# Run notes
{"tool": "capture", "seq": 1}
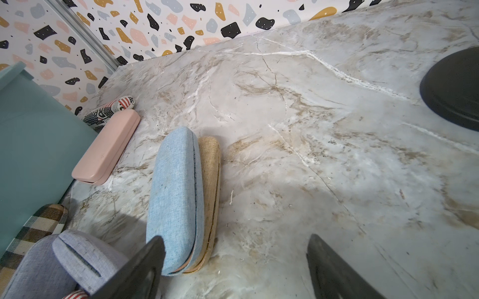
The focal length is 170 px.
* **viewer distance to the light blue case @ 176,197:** 6.5 in.
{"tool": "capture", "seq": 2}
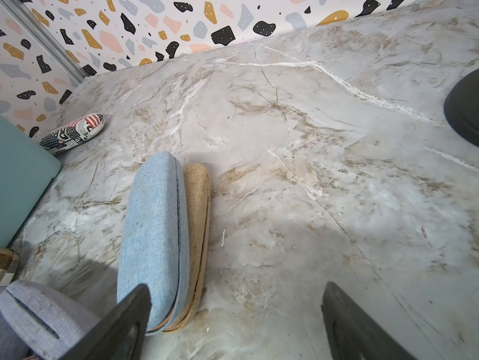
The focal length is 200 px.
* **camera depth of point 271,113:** 11.6 in.
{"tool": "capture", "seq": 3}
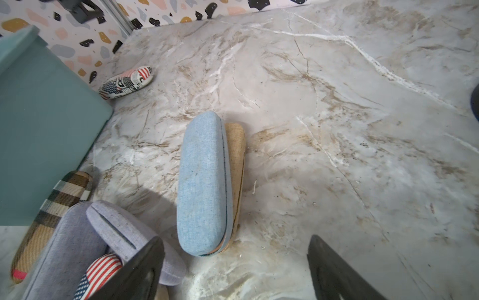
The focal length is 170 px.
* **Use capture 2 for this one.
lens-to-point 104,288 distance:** 9.0 in.
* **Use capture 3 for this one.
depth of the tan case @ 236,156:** 8.6 in.
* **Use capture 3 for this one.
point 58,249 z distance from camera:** 8.2 in.
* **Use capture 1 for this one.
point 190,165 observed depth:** 7.4 in.
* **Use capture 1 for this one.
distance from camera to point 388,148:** 7.3 in.
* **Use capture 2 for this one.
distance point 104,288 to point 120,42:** 23.2 in.
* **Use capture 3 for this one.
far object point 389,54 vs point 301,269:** Point 389,54.
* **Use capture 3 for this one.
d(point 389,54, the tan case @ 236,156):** 10.5 in.
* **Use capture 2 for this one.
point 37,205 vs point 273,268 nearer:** Point 273,268.
